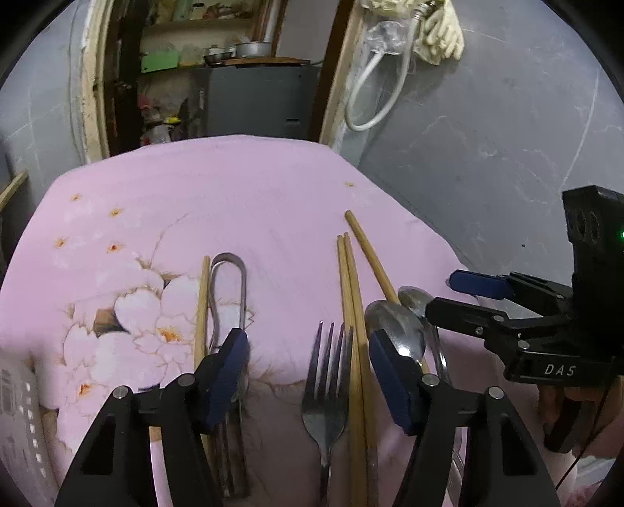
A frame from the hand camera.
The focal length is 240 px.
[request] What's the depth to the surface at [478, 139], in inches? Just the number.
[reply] 15.9
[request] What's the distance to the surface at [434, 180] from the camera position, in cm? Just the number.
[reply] 56.1
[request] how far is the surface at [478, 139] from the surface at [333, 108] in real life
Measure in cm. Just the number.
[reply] 44.6
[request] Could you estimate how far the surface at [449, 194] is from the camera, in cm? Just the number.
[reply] 53.5
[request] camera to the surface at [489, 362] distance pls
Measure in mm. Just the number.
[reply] 147
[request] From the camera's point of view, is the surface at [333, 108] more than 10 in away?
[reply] yep
